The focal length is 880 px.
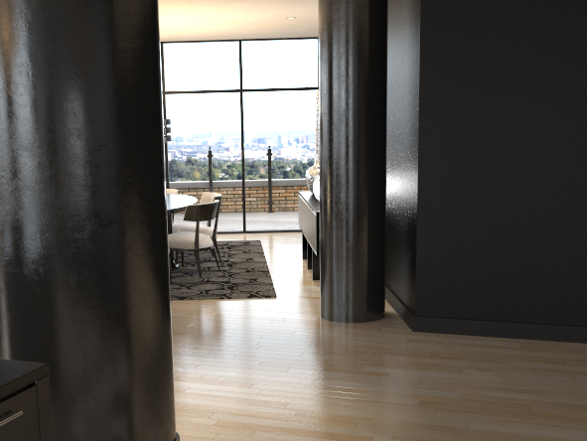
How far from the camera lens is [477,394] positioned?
543 cm

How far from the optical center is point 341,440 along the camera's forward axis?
4662 millimetres

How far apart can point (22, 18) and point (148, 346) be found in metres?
1.45

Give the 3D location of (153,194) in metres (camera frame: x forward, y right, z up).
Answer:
(3.79, -0.61, 0.11)

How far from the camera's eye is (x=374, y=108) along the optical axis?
714cm

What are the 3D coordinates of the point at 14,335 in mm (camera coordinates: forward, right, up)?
(3553, -1161, -475)

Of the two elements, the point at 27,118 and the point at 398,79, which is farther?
the point at 398,79

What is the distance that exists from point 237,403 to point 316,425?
601 millimetres

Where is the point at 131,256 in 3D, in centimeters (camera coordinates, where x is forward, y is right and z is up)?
(370, -69, -15)

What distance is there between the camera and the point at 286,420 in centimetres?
497

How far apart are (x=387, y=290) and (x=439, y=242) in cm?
132

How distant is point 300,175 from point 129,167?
9.20 meters

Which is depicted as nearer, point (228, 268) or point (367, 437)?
point (367, 437)

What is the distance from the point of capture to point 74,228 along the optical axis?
11.6ft

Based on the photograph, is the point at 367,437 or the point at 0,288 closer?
the point at 0,288

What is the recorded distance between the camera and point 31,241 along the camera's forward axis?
3506 millimetres

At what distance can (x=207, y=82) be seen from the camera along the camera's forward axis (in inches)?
495

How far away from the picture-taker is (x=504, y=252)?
672cm

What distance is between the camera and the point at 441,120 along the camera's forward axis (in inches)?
266

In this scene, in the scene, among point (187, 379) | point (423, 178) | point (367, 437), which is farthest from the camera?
point (423, 178)

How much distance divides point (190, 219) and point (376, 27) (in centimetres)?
313

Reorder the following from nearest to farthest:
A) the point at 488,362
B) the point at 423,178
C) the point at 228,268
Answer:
the point at 488,362
the point at 423,178
the point at 228,268

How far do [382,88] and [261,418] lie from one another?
10.5 ft
